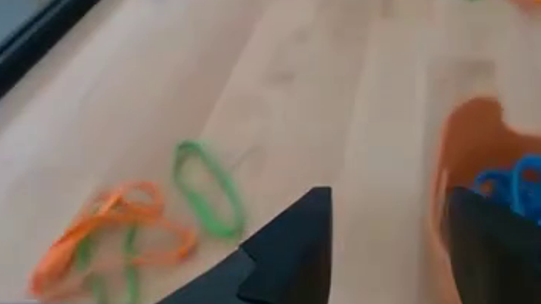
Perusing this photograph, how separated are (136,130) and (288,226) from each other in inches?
10.37

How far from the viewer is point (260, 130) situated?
311mm

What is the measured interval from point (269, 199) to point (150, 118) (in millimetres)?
114

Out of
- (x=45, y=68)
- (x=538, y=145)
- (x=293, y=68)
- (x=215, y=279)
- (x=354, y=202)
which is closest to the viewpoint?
(x=215, y=279)

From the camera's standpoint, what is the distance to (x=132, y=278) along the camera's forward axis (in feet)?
0.826

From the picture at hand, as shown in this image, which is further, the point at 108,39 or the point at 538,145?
the point at 108,39

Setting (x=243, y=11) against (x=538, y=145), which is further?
(x=243, y=11)

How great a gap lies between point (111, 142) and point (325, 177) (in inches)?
5.62

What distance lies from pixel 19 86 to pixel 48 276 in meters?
0.184

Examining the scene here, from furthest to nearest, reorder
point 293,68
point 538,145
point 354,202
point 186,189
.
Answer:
1. point 293,68
2. point 186,189
3. point 354,202
4. point 538,145

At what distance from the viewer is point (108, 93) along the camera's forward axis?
361 mm

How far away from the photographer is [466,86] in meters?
0.309

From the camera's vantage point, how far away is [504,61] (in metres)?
0.320

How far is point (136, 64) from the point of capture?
38.3 cm

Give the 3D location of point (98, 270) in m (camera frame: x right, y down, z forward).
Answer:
(-0.084, 0.059, 0.258)

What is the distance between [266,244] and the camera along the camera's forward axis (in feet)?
0.251

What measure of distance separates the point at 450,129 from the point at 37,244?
22.2 centimetres

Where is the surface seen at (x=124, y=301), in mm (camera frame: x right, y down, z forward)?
(-67, 71, 243)

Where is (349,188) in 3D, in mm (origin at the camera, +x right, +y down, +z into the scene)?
(45, 20, 267)

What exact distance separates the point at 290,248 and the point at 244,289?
0.043 feet

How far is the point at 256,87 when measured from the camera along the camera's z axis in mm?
342

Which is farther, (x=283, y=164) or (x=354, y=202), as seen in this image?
(x=283, y=164)

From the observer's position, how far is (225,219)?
0.267m
